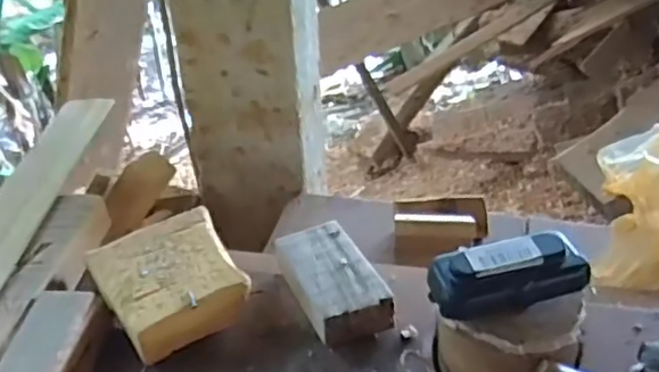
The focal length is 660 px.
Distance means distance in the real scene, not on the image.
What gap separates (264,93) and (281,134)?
6.1 cm

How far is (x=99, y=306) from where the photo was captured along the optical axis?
21.98 inches

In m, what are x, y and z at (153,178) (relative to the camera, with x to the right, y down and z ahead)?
(-0.197, -0.009, 0.741)

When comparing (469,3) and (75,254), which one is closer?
(75,254)

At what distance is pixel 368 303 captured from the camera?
52.6 cm

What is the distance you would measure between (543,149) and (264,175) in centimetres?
136.5

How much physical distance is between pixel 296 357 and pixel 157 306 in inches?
4.62

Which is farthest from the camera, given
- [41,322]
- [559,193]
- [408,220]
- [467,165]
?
[467,165]

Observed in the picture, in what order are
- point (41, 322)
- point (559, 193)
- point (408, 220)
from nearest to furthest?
point (41, 322) → point (408, 220) → point (559, 193)

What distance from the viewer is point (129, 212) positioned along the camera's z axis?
73.4 cm

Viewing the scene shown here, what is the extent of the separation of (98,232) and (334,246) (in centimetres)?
24.7

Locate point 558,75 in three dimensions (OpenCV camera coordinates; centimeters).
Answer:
(80.8, -39.0, 233.8)

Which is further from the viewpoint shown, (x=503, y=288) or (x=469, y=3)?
(x=469, y=3)

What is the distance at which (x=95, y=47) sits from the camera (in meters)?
0.884

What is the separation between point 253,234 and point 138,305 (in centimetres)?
41.0

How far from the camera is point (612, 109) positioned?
2.031 metres

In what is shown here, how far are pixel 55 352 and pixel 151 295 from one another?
8.1 centimetres

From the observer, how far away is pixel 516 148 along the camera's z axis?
2.027m

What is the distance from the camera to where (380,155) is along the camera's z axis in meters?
2.476

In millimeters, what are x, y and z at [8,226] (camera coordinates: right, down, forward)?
(-299, 38, 618)

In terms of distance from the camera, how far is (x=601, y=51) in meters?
2.200

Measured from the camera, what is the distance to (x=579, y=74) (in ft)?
7.404

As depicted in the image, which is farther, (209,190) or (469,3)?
(469,3)
